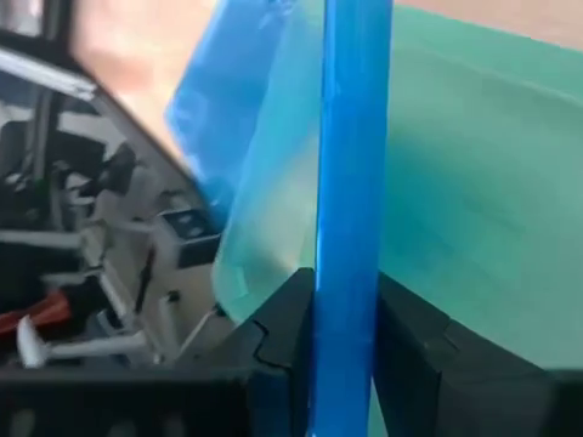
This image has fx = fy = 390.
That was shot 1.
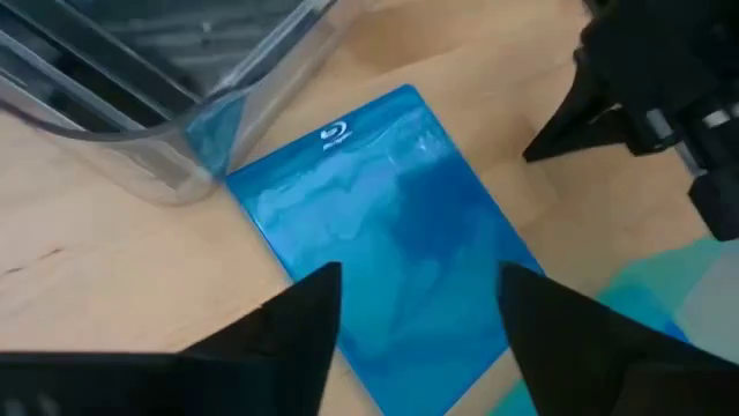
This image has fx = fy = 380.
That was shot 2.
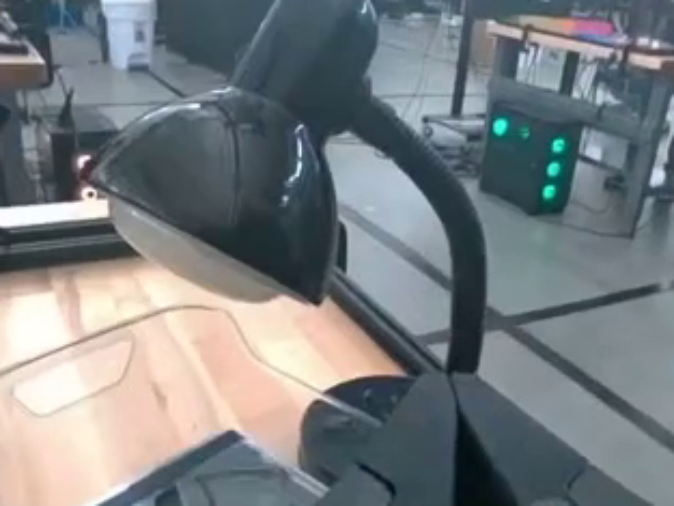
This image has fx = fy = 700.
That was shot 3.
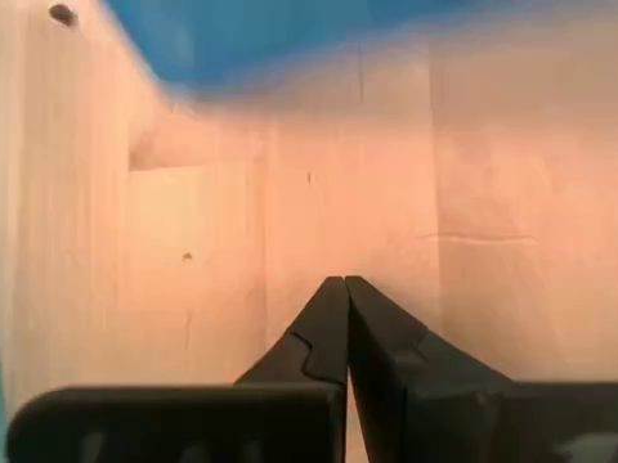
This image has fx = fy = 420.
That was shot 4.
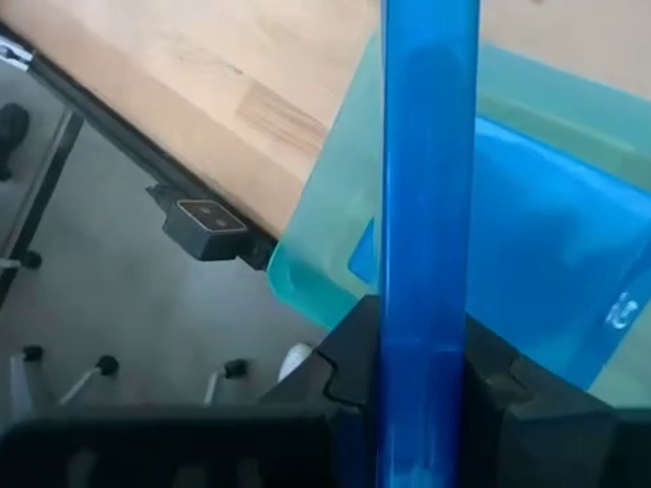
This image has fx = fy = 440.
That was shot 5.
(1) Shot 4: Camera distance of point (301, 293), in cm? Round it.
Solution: 11
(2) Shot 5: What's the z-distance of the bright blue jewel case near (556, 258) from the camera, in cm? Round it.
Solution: 27
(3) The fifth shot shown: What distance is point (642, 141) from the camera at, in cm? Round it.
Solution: 25
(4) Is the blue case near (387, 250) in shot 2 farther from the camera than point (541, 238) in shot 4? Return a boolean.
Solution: true
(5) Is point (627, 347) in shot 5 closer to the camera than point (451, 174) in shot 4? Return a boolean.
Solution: false
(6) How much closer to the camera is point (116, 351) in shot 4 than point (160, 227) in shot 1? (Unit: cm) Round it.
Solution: 19
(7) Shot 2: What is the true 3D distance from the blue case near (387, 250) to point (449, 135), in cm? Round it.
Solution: 10
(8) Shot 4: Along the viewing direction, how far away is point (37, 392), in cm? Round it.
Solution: 13
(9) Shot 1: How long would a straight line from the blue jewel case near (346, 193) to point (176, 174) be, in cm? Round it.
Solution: 34
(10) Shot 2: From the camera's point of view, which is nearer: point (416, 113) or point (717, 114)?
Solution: point (717, 114)
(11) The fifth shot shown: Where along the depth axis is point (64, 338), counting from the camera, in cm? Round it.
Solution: 165
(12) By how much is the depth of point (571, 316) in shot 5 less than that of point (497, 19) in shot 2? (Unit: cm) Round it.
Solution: 7
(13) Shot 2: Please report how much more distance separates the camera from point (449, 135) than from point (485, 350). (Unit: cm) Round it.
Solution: 4
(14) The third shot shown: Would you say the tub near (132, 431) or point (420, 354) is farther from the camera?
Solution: point (420, 354)
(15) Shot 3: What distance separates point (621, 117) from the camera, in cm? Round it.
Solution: 343
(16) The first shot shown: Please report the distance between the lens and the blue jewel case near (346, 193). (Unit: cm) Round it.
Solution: 8
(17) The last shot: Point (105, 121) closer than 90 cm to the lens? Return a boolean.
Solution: true
